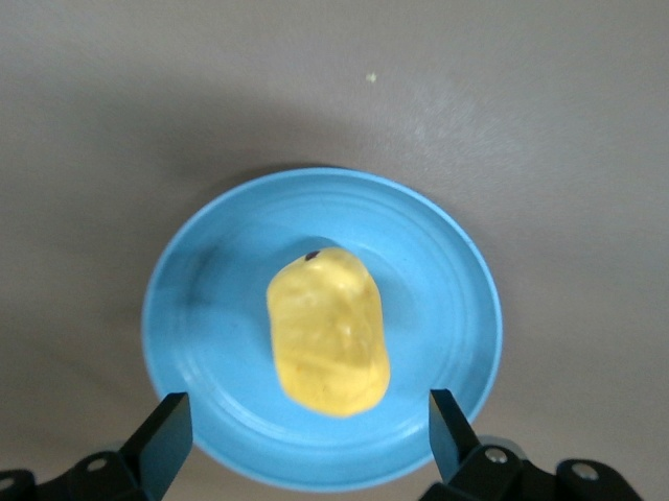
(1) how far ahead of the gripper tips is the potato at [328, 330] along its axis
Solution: 1.2 in
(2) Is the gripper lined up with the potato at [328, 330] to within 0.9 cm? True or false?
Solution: false
